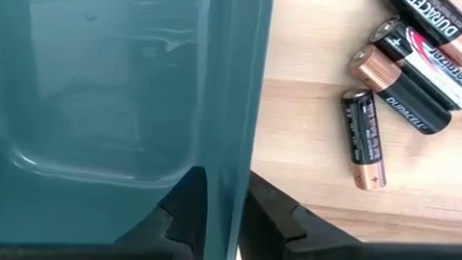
Q1. Roughly how long would you say the dark Duracell battery at (x=372, y=66) is (meters)? Digits only.
A1. 0.05

Q2. Is the breadth of the dark Duracell battery at (x=372, y=66) smaller than 0.03 m?
A2. yes

Q3. Which of the darker blue-teal bin or the dark Duracell battery at (x=372, y=66) is the shorter distance from the camera?
A3. dark Duracell battery

Q4. From the darker blue-teal bin at (x=70, y=61), how far is the dark Duracell battery at (x=372, y=66) (meters)? Digits only.
A4. 0.14

